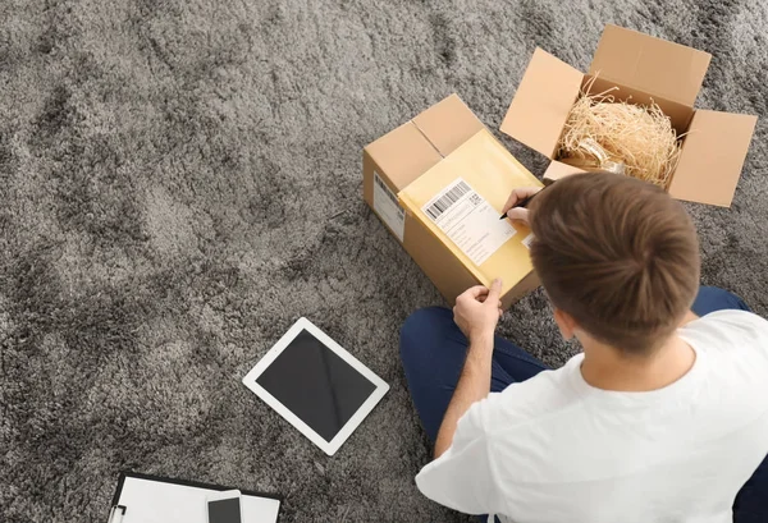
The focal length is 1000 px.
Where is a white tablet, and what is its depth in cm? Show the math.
Pixel: (316, 385)
Edge pixels: (268, 352), (364, 418)
Size in the image = √((364 − 268)² + (418 − 352)²) = 116 px
Real size ≈ 24.0 cm
Depth = focal length × real size / size in the image = 1000 × 24.0 / 116 = 206.9 cm
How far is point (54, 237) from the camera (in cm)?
212.6
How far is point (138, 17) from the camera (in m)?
2.327
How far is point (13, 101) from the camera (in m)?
2.229
